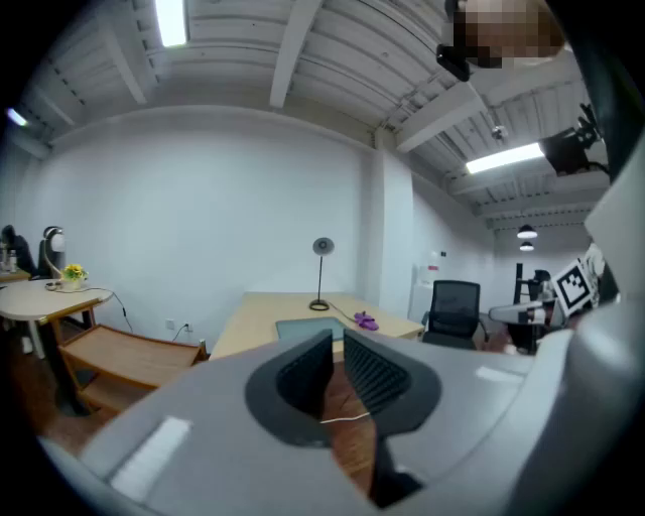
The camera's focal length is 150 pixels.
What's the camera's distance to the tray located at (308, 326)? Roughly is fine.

0.69 m.

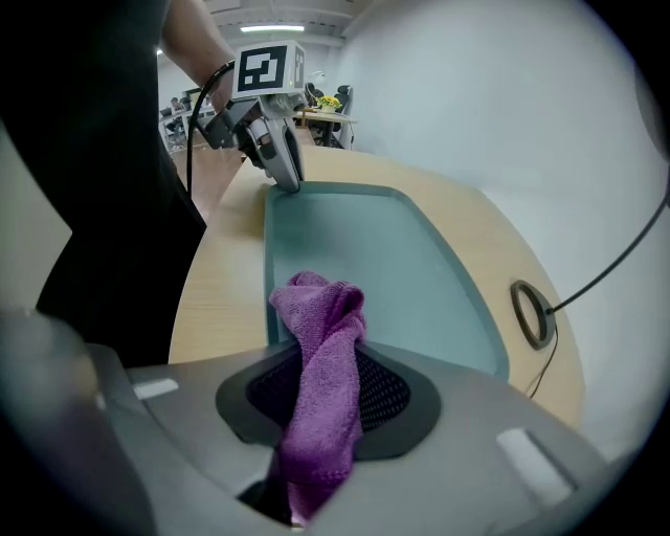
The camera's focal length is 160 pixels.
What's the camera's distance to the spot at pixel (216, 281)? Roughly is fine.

0.13 m.

